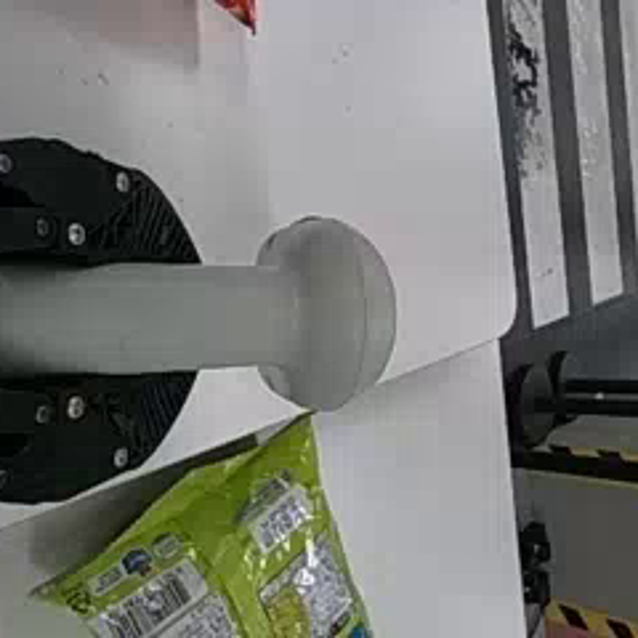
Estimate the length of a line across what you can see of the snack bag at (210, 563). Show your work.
Physical span ~ 15.7 cm
Edge pixels: (64, 606), (337, 527)
Apparent span = sqrt((337 - 64)**2 + (606 - 527)**2) = 284 px
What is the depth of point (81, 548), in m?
0.279
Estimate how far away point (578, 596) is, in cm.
222.7
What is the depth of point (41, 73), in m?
0.229
